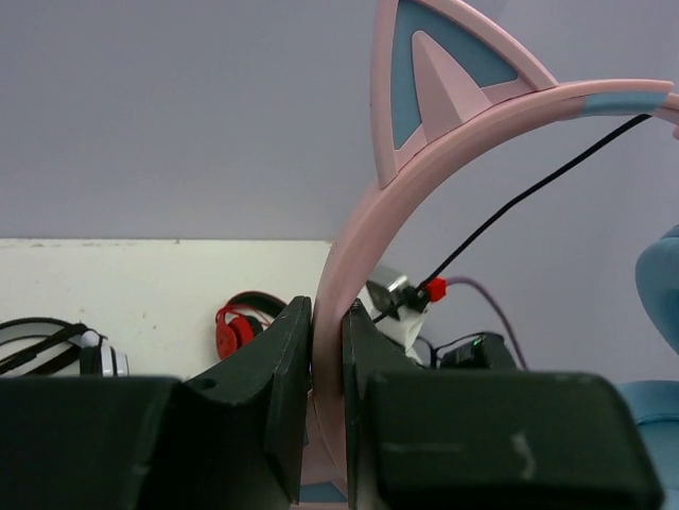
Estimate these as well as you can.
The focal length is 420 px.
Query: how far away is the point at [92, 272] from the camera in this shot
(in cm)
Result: ~69.2 cm
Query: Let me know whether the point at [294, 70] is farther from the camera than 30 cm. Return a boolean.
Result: true
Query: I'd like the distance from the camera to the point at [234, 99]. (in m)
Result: ~0.681 m
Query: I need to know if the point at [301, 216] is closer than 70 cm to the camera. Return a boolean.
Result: false
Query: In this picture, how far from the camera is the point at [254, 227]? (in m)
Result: ~0.925 m
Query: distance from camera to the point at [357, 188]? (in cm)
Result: ~100.1 cm
